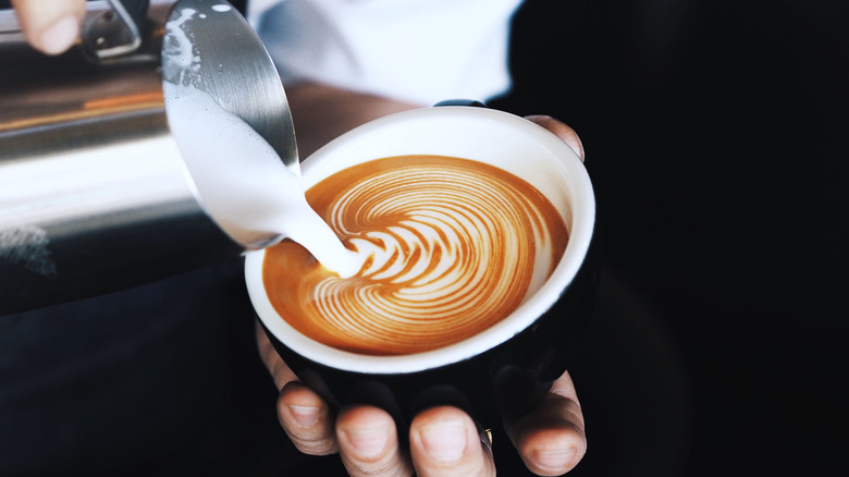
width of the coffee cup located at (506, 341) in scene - 3.7 in
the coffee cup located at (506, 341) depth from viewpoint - 10.0 in
